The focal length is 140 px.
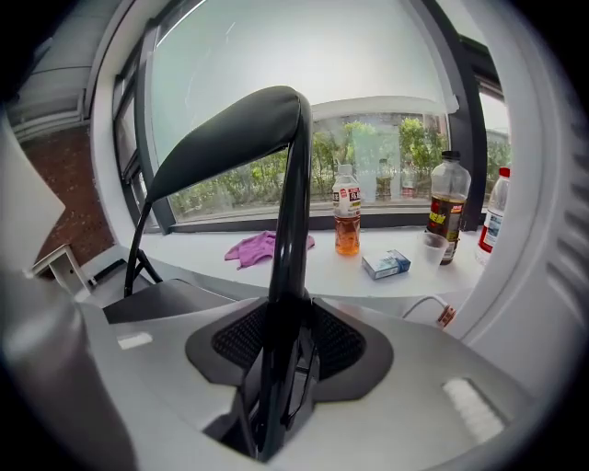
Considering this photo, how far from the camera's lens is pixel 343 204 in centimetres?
27.5

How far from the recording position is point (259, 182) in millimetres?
575

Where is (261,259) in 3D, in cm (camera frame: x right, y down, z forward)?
(-8.2, 7.3, 36.5)

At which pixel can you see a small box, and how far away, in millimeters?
(386, 264), 234 millimeters

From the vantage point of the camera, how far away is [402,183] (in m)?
0.409

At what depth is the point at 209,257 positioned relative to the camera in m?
0.429

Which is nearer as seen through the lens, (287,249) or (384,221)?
(287,249)

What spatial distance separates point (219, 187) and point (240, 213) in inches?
7.13

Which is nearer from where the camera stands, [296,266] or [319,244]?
[296,266]

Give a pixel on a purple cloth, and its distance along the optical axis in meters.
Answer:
(262, 247), 0.401 meters

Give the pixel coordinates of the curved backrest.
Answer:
(231, 139)

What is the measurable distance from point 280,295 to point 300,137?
0.128 m

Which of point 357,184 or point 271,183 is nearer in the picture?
point 357,184

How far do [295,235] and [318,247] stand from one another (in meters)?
0.292

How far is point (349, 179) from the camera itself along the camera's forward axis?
0.262 meters

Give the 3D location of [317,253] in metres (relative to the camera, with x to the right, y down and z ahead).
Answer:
(0.067, 0.054, 0.357)

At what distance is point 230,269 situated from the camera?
34.4 centimetres

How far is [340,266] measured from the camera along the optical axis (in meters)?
0.294

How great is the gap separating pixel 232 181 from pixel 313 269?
55.6 centimetres

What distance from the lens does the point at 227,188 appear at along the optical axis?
63.4 cm
